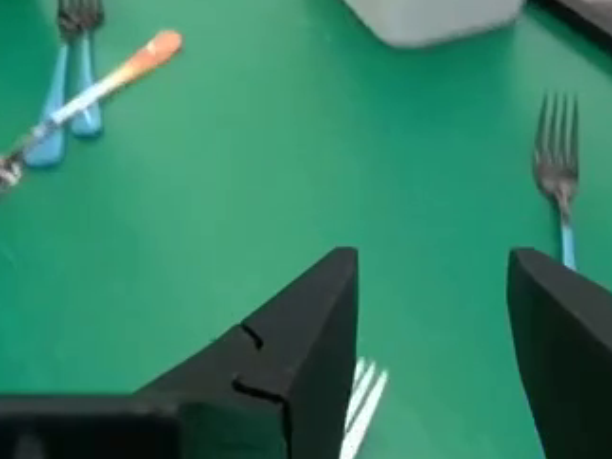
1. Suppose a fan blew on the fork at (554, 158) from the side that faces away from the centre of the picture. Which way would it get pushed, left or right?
left
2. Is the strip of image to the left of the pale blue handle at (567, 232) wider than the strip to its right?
yes
